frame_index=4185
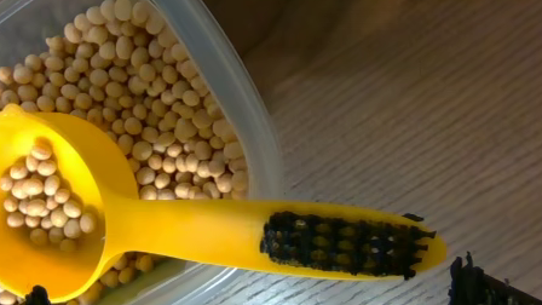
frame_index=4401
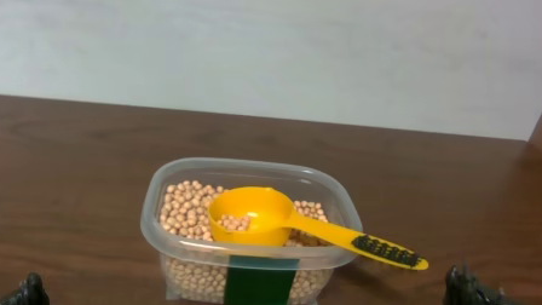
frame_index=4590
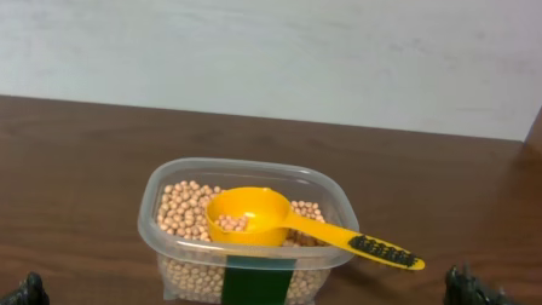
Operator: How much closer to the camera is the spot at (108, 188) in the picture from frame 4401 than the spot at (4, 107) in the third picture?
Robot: 144 millimetres
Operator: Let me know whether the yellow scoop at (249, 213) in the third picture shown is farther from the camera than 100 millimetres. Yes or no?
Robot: Yes
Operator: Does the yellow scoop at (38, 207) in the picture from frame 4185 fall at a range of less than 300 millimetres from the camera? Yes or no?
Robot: Yes
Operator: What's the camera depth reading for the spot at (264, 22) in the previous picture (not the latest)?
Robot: About 573 millimetres
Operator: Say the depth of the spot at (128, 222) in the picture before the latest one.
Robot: About 365 millimetres
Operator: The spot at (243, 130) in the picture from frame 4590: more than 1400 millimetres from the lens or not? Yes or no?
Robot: No
